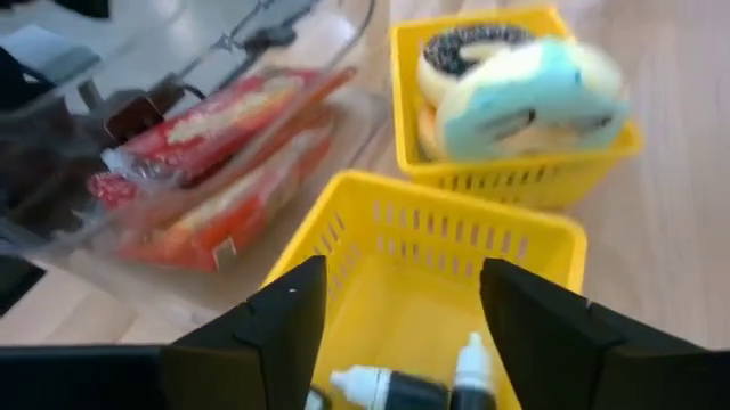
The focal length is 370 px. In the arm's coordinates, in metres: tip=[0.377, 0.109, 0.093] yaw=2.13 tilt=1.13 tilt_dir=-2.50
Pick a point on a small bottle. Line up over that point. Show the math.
Small bottle: pixel (381, 388)
Spot straight below the gripper: (419, 368)
Gap right in the picture ~ -0.015 m
Gap up in the picture ~ -0.013 m
Picture right, in the arm's axes = (cos(yaw), sin(yaw)) = (cos(2.13), sin(2.13)) = (-0.531, 0.848)
Picture up, in the arm's axes = (-sin(yaw), cos(yaw)) = (-0.848, -0.531)
Move = gap right * picture right + gap up * picture up = -0.015 * (-0.531, 0.848) + (-0.013) * (-0.848, -0.531) = (0.019, -0.006) m
Target = tip + move = (0.377, 0.109) + (0.019, -0.006) = (0.396, 0.103) m
Distance to move = sqrt(0.019**2 + (-0.006)**2) = 0.01992 m
Lined up to begin with (within 0.02 m)? 0.01992 < 0.02, so yes
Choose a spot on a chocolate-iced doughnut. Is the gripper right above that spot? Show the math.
Chocolate-iced doughnut: pixel (445, 64)
Spot straight below the gripper: (419, 368)
Gap right in the picture ~ 0.033 m
Gap up in the picture ~ 0.145 m
Picture right, in the arm's axes = (cos(yaw), sin(yaw)) = (cos(2.13), sin(2.13)) = (-0.531, 0.848)
Picture up, in the arm's axes = (-sin(yaw), cos(yaw)) = (-0.848, -0.531)
Move = gap right * picture right + gap up * picture up = 0.033 * (-0.531, 0.848) + 0.145 * (-0.848, -0.531) = (-0.140, -0.049) m
Target = tip + move = (0.377, 0.109) + (-0.140, -0.049) = (0.237, 0.060) m
Distance to move = sqrt((-0.140)**2 + (-0.049)**2) = 0.148 m
Lined up (within 0.02 m)? 0.148 >= 0.02, so no
